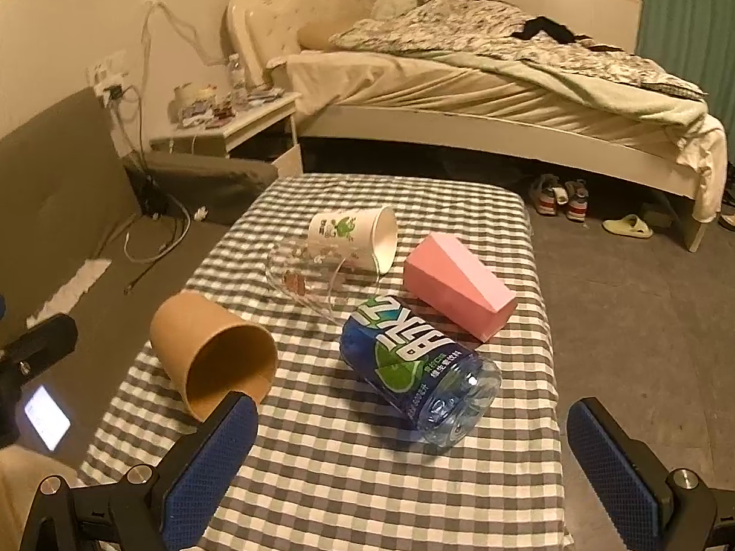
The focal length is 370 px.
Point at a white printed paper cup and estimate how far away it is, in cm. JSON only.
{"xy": [362, 234], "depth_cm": 36.3}
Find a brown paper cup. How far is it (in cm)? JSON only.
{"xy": [204, 367], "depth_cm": 29.7}
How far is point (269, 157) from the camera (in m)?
1.33
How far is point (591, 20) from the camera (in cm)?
193.4
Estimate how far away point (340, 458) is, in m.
0.25
